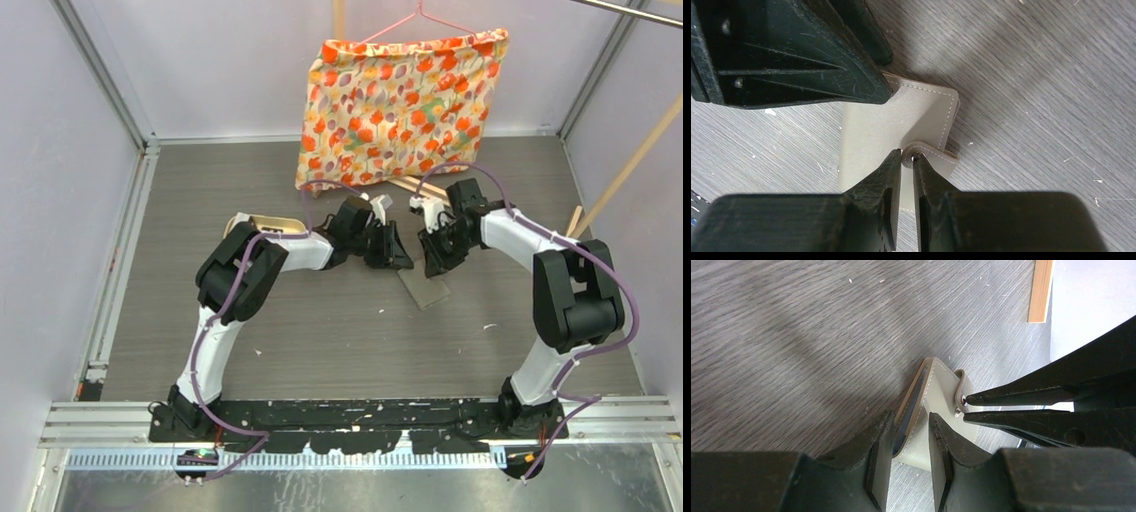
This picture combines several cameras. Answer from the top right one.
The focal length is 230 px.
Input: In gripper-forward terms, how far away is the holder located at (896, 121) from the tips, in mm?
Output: The holder located at (896, 121): 17 millimeters.
